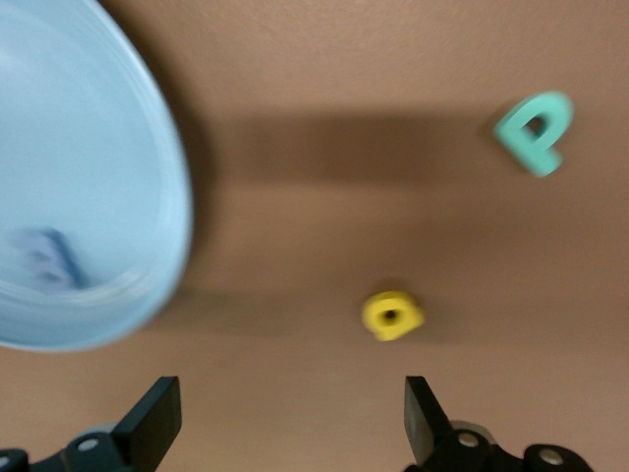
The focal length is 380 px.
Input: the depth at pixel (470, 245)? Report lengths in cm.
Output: 18.9 cm
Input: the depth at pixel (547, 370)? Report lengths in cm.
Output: 21.7 cm
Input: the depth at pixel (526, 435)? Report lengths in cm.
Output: 24.0 cm
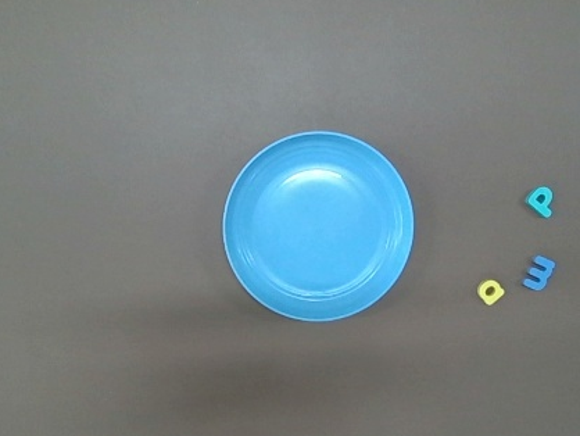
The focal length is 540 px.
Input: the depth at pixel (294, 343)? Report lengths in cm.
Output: 59.2 cm
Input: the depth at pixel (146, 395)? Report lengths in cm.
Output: 59.0 cm
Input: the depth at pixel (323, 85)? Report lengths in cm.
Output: 57.1 cm
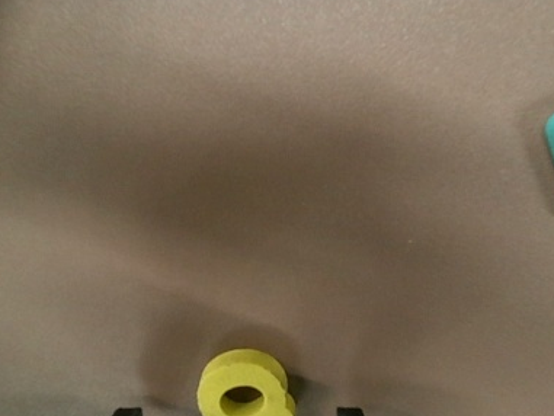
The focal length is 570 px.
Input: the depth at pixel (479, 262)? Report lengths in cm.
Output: 14.6 cm
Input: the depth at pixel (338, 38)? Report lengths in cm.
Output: 12.9 cm
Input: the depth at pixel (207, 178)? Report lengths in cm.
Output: 13.9 cm
